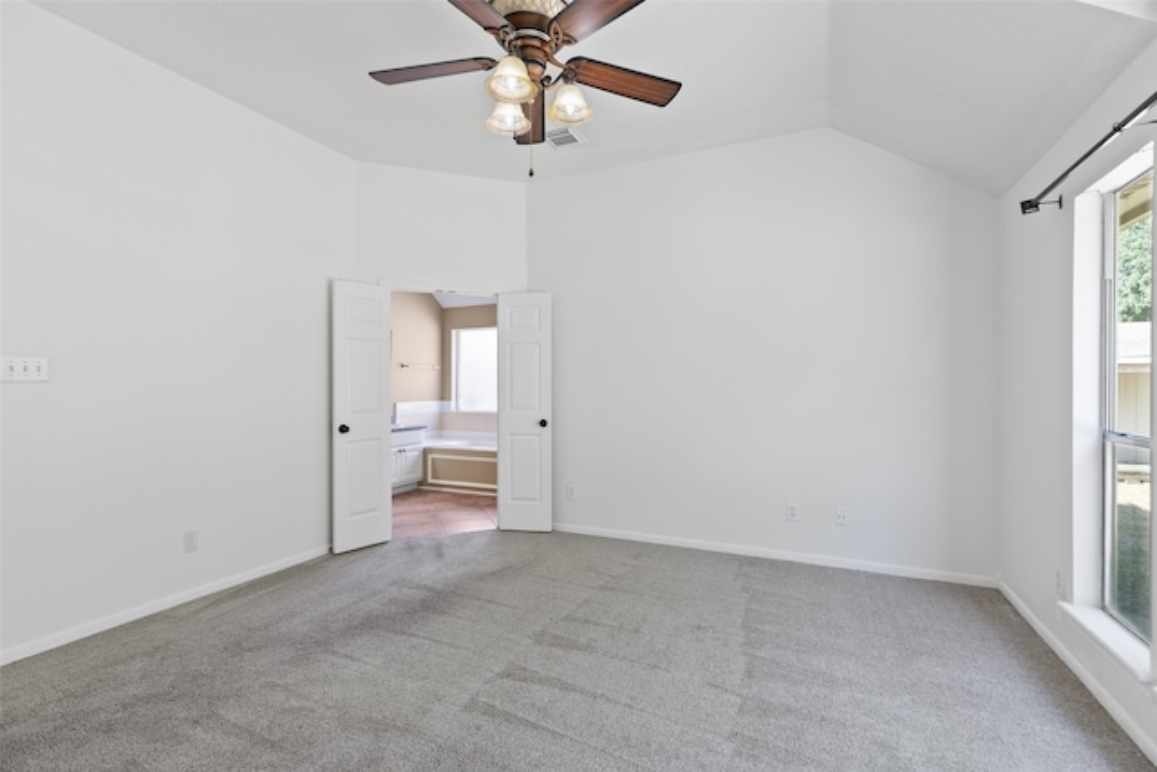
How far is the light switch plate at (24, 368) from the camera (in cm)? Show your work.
Edges: (0, 369), (49, 369)
Physical size ≈ 22.8 cm
Size in the image = 49 - 0 = 49 px
Focal length ≈ 540 px
Depth = focal length × physical size / size in the image = 540 × 22.8 / 49 = 251.3 cm
